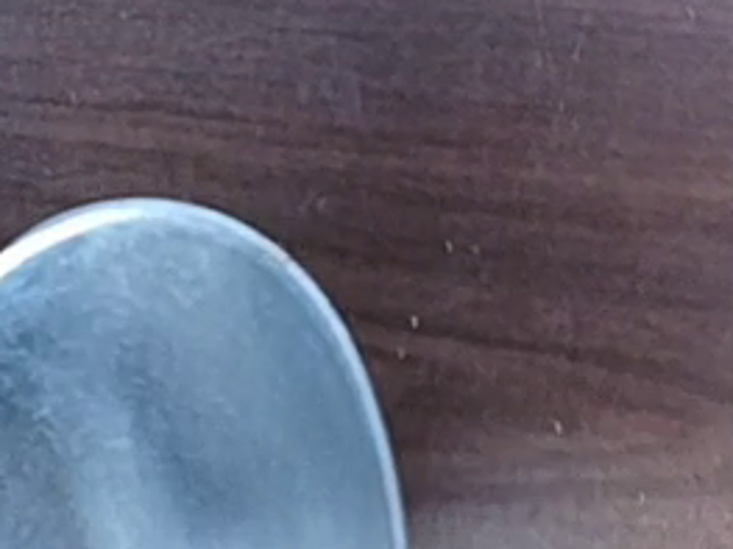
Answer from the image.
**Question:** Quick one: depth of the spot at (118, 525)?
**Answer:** 107 mm from the camera.

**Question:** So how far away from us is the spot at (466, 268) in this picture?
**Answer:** The spot at (466, 268) sits about 191 mm away.

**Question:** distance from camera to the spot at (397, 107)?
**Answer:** That's 196 mm.

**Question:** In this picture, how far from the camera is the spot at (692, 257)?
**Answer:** I'd estimate 184 mm.

